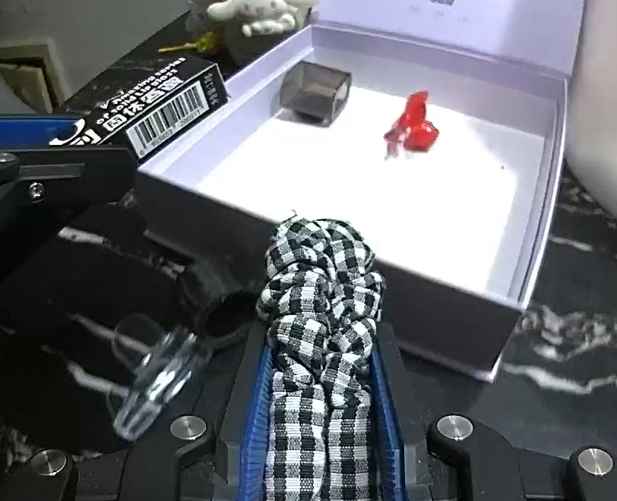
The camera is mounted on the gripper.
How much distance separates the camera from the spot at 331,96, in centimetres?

~33.7cm

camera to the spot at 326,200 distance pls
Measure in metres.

~0.301m

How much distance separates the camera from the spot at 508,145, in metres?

~0.329m

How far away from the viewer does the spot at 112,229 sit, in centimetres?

~29.8cm

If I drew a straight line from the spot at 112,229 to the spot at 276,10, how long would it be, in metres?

~0.222m

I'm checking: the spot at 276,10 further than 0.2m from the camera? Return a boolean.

True

